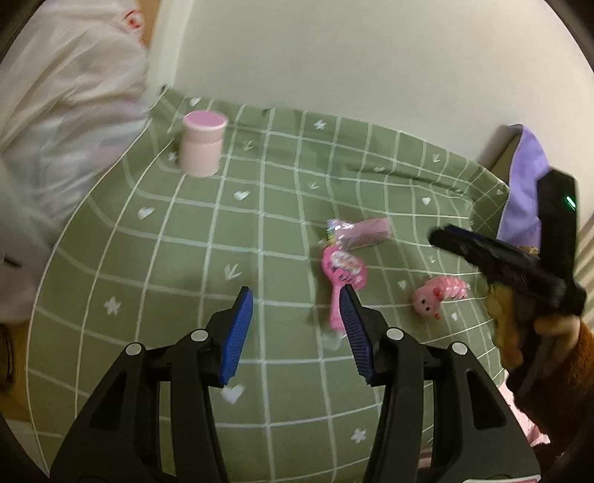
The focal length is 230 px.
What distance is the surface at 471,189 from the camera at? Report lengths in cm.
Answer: 33.7 cm
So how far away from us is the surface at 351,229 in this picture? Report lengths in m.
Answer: 0.247 m
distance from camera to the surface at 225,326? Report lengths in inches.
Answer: 3.3 in
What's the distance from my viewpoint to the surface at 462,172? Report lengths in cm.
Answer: 31.0 cm
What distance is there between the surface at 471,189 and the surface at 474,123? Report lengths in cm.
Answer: 13.0 cm
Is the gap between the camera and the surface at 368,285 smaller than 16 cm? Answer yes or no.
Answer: No
